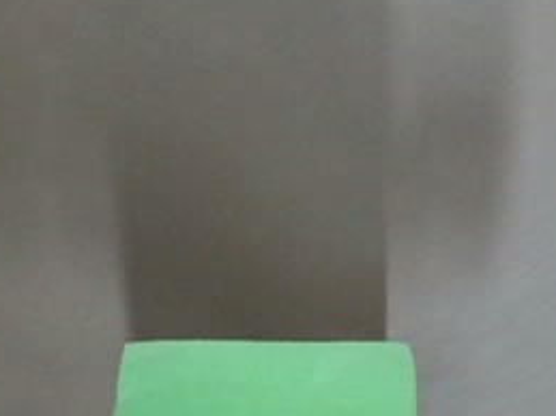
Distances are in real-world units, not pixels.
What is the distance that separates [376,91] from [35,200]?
0.089 m

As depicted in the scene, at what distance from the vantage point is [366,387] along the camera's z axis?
153 mm

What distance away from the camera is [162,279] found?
0.210 m

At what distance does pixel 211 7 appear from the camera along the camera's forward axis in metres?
0.195

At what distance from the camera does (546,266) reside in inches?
7.76

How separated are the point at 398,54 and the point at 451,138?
0.023 m

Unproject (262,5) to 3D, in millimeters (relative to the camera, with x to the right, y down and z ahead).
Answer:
(-3, -47, 193)

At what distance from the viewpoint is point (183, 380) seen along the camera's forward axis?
0.156 meters

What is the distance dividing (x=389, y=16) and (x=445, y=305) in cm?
7.1

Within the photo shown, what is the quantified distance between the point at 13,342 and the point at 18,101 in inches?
2.44

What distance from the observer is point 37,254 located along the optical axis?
21.3cm

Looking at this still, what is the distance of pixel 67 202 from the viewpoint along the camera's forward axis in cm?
20.9

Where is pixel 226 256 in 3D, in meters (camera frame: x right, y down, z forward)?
(-0.012, 0.012, 0.206)

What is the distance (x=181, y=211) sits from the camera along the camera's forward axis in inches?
8.10

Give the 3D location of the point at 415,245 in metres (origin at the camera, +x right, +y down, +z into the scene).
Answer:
(0.033, 0.009, 0.200)

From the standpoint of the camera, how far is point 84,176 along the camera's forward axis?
20.7cm

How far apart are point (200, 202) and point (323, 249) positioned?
0.105 ft

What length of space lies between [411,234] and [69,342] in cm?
9.1
